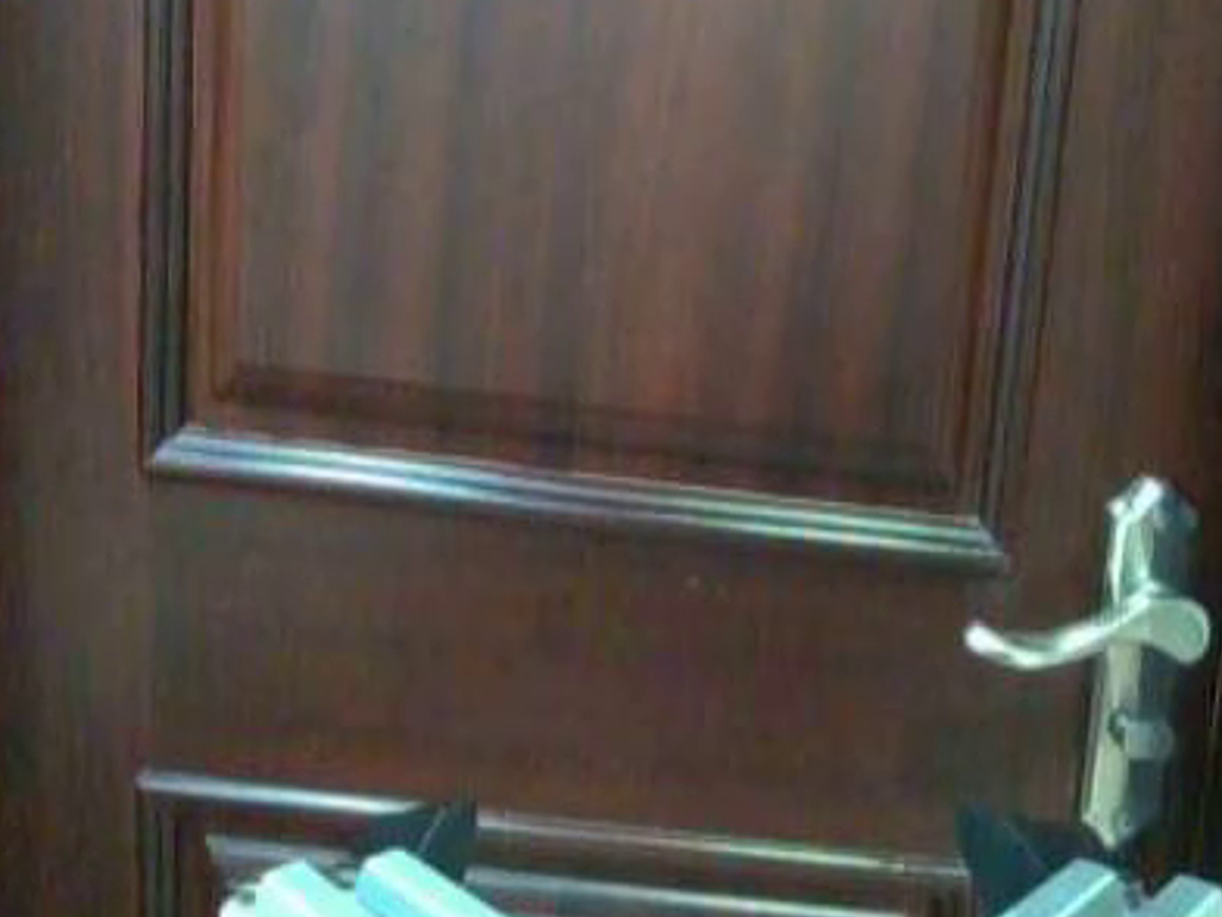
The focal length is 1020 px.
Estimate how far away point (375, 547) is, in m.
0.525
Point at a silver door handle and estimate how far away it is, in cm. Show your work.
Location: (1158, 619)
Edge pixels: (964, 634), (1207, 623)
Size in pixels = sqrt((1207 - 964)^2 + (634 - 623)^2) = 243 px
Real size ≈ 11.7 cm
Depth = focal length * real size / size in pixels = 1020 * 11.7 / 243 = 49.1 cm
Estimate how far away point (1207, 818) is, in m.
0.528
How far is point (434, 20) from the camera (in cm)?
50.1
